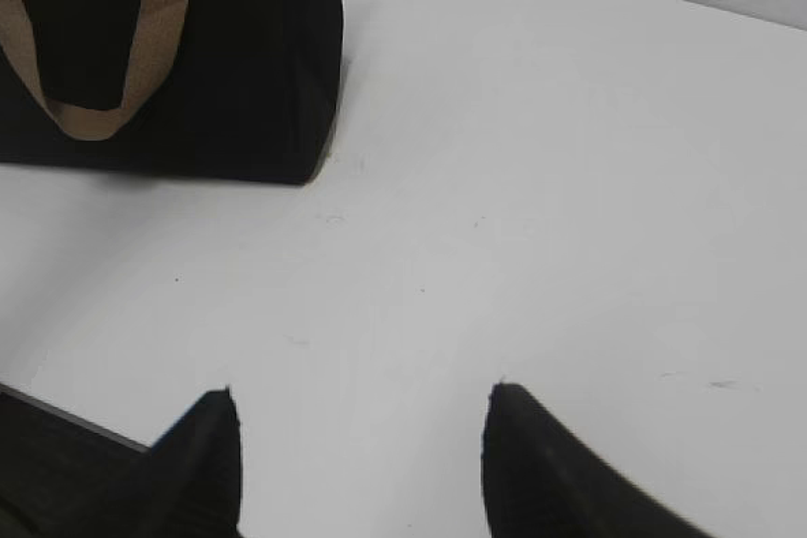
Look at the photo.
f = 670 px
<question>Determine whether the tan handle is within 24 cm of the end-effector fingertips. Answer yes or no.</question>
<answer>No</answer>
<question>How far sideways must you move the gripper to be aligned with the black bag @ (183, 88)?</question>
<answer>Left by 10.5 cm</answer>
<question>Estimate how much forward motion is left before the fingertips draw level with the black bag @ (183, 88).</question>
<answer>33.3 cm</answer>
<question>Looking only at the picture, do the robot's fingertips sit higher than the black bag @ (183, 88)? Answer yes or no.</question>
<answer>No</answer>
